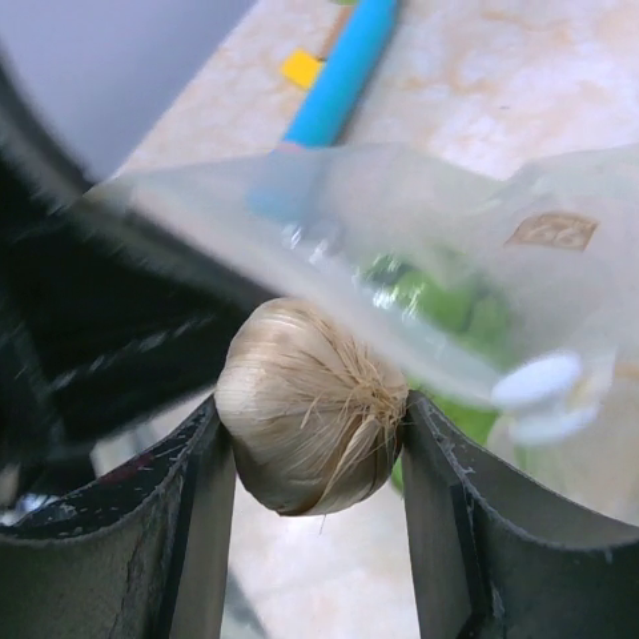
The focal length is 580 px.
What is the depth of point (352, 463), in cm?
12.3
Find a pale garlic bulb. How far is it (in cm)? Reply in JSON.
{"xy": [306, 406], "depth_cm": 12.2}
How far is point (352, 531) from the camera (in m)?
0.34
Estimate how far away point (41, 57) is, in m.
0.52
